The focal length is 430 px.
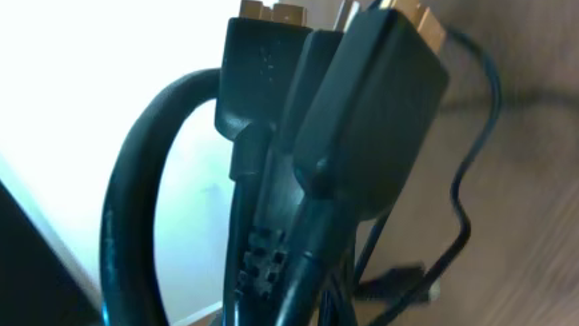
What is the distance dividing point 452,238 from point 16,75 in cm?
47.1

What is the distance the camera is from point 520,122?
0.983 feet

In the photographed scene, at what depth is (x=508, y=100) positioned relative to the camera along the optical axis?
0.302m

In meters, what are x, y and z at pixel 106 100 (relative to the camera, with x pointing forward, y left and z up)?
(0.510, 0.219, 0.074)

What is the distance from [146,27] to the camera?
0.475 metres

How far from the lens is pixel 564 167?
0.282 m

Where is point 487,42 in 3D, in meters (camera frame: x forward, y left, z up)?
(0.301, -0.132, 0.080)

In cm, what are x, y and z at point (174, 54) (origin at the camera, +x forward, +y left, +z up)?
(51.4, 13.7, 12.9)

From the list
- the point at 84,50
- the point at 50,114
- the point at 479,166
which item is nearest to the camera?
the point at 479,166

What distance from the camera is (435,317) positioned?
48.3 centimetres

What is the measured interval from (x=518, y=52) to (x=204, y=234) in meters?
0.617

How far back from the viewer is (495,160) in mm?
330

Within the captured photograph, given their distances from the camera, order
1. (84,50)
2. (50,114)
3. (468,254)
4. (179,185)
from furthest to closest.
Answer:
(179,185)
(50,114)
(84,50)
(468,254)

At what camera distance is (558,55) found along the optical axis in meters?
0.262

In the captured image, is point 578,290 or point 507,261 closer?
point 578,290

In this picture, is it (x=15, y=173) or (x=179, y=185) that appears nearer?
(x=15, y=173)

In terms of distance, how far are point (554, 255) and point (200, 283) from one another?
2.320 ft

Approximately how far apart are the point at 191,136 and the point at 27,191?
227 mm

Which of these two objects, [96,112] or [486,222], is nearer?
[486,222]

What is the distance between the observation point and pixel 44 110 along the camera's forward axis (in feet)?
1.579

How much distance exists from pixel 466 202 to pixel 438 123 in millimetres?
71

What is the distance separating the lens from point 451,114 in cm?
35.2

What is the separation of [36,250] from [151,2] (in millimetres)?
426
